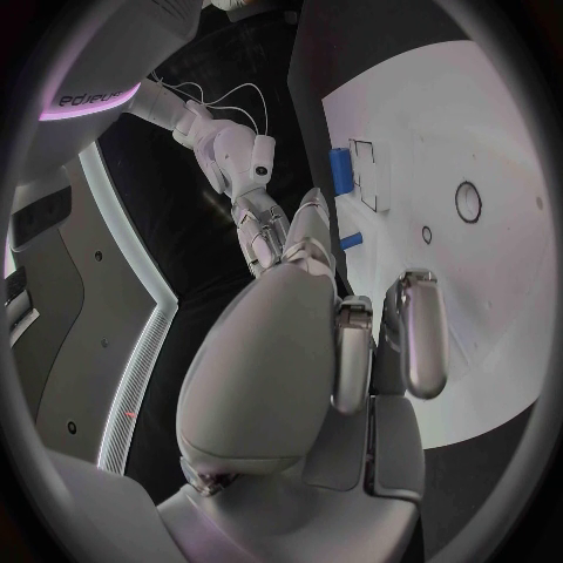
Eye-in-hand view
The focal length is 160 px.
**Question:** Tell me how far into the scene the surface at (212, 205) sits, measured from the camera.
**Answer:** ~117.8 cm.

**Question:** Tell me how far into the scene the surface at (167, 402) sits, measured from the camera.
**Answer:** ~87.6 cm.

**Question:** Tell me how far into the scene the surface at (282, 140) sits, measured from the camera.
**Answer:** ~93.0 cm.

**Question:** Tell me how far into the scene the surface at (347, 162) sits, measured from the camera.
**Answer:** ~20.5 cm.

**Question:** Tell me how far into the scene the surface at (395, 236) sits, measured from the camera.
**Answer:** ~15.8 cm.

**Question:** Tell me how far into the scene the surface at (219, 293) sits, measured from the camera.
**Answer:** ~144.3 cm.

